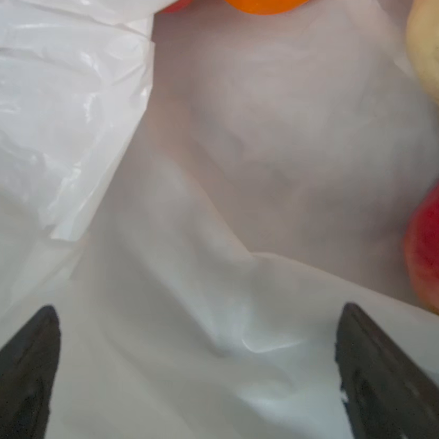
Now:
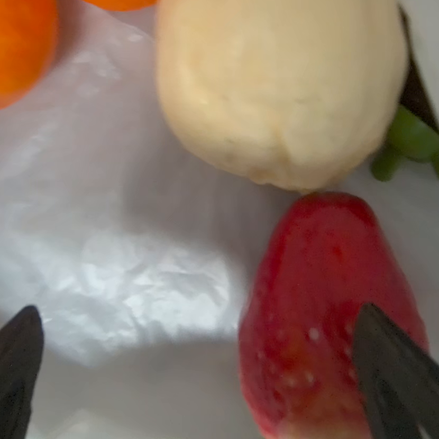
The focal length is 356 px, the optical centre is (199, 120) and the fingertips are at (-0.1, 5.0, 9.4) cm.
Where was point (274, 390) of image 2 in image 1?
out of view
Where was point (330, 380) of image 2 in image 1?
out of view
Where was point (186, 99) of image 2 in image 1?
out of view
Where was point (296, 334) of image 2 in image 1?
out of view
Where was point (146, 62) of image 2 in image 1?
[370, 19]
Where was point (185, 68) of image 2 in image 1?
out of view
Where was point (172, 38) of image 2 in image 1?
out of view
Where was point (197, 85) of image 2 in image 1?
out of view
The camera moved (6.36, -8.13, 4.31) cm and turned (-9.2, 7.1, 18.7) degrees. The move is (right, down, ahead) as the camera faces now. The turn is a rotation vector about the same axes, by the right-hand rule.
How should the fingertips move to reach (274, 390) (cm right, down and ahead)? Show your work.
Same point in image 1: out of view, so can't triangulate
Depth ≈ 9.9 cm
Right of the camera ≈ 2.1 cm
Down from the camera ≈ 7.1 cm
From the fingertips = (right, down, depth) − fingertips = (2.1, 7.1, 9.9) − (-0.1, 5.0, 9.4) = (2.2, 2.1, 0.5) cm
Is that point where the fingertips would close? no
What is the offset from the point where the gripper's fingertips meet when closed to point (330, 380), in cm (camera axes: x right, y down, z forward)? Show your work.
Same point in image 1: out of view, so can't triangulate
Depth ≈ 9.6 cm
Right of the camera ≈ 3.5 cm
Down from the camera ≈ 6.6 cm
From the fingertips = (right, down, depth) − fingertips = (3.5, 6.6, 9.6) − (-0.1, 5.0, 9.4) = (3.6, 1.6, 0.2) cm
Is that point where the fingertips would close? maybe
